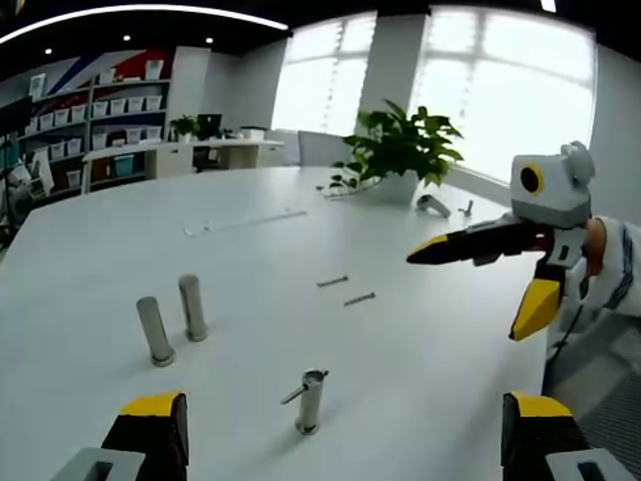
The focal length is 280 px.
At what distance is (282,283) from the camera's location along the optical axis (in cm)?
36.7

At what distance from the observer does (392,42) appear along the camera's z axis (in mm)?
2438

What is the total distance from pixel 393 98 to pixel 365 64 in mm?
740

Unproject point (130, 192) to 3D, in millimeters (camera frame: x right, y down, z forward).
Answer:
(-608, -175, 727)

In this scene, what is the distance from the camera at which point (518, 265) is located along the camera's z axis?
1.916ft

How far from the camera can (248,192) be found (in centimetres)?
79.9

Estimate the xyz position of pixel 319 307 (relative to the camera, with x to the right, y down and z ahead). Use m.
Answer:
(-0.002, 0.081, 0.329)

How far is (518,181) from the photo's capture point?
8.10 inches

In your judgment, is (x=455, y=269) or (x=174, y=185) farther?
(x=174, y=185)

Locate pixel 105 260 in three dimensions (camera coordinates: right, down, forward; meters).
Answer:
(-0.355, 0.018, 0.354)

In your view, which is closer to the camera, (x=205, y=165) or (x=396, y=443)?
(x=396, y=443)

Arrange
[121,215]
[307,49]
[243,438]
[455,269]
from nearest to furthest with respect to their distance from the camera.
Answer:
[243,438]
[455,269]
[121,215]
[307,49]

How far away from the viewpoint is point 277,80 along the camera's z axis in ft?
13.186

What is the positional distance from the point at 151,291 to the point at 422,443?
347 mm

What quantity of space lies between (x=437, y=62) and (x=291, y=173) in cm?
224.4

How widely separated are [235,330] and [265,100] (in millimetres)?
4827

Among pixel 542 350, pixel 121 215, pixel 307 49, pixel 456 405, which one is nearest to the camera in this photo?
pixel 456 405

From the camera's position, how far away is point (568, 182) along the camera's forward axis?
6.21 inches

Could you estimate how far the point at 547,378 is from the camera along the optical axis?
25.0 cm

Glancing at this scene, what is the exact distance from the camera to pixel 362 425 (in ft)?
0.601

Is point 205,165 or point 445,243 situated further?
point 205,165

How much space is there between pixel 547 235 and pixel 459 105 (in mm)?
2609

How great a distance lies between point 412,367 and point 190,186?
2.700 feet
